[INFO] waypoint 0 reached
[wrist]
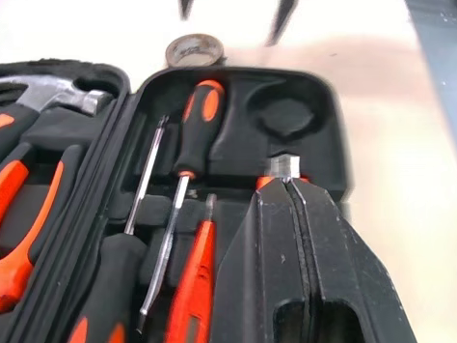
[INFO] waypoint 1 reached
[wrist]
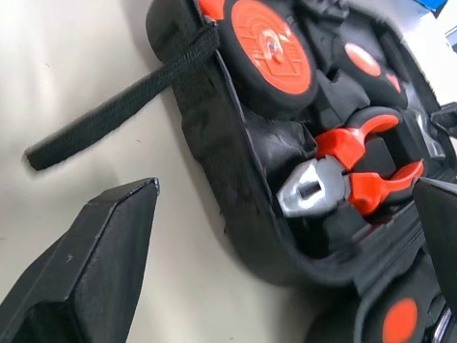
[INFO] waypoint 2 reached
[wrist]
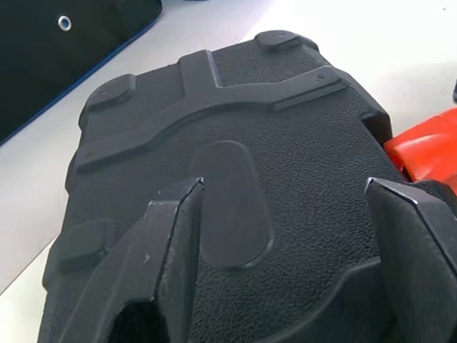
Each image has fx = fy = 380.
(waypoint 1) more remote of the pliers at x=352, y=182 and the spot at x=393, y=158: the spot at x=393, y=158
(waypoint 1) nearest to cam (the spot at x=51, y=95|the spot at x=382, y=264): the spot at x=51, y=95
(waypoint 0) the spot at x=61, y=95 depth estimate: 0.283 m
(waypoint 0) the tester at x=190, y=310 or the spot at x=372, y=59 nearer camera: the tester at x=190, y=310
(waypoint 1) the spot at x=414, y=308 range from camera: 0.150 m
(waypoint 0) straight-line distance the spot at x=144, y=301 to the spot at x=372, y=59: 0.267 m
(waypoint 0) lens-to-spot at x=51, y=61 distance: 0.298 m
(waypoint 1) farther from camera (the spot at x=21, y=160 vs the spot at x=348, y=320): the spot at x=348, y=320
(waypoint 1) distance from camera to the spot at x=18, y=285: 0.063 m
